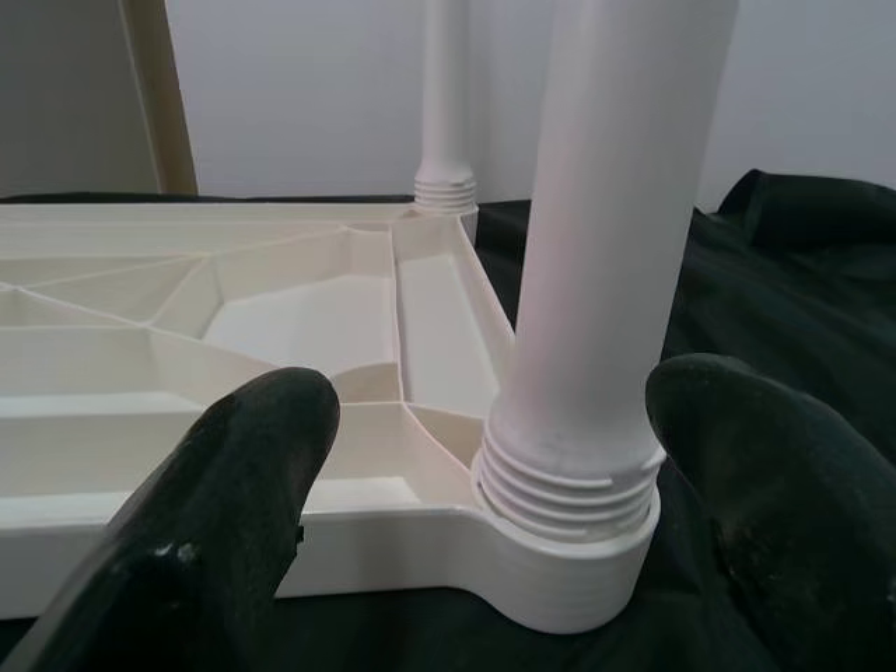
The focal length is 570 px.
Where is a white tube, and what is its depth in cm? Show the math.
Location: (570, 458)
Opposite edges: (527, 250), (677, 275)
Size in pixels = √((677 − 527)² + (275 − 250)²) = 152 px
Actual size ≈ 3.4 cm
Depth = focal length × actual size ÷ size in pixels = 570 × 3.4 ÷ 152 = 12.8 cm
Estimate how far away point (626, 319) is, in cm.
12.4
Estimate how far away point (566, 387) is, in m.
0.132
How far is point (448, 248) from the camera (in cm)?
36.8
